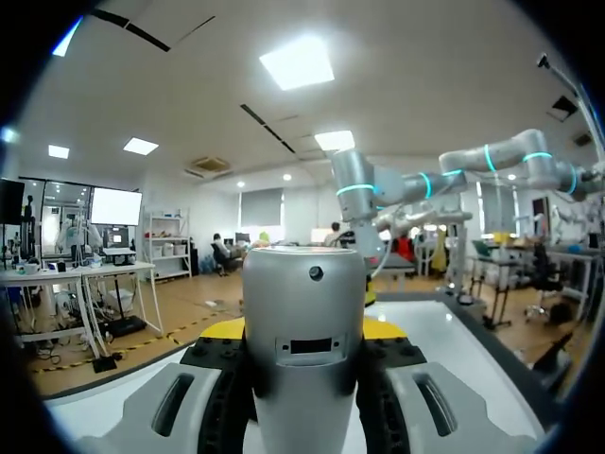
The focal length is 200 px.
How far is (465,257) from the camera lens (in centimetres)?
177.7

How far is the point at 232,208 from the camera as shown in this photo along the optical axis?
19.236 ft

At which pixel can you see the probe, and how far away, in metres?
[305,323], 0.066 metres

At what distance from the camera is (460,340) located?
0.294m

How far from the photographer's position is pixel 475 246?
1.833 m

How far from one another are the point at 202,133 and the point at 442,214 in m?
3.410

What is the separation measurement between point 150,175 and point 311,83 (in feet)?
13.820

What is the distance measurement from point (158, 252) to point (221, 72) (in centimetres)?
377.7

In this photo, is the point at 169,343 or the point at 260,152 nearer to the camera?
the point at 169,343

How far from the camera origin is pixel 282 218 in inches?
207.79

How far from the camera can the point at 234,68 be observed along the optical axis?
1384 mm

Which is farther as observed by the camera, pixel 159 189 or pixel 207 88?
pixel 159 189

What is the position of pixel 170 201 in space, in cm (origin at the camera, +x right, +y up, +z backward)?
(-340.0, 79.7, -411.3)

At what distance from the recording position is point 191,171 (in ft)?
13.238

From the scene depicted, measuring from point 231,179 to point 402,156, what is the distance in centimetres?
402.6

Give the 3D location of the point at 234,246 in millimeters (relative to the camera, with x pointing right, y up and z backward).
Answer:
(-2017, -349, -5343)

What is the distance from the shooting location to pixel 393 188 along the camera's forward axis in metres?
0.497
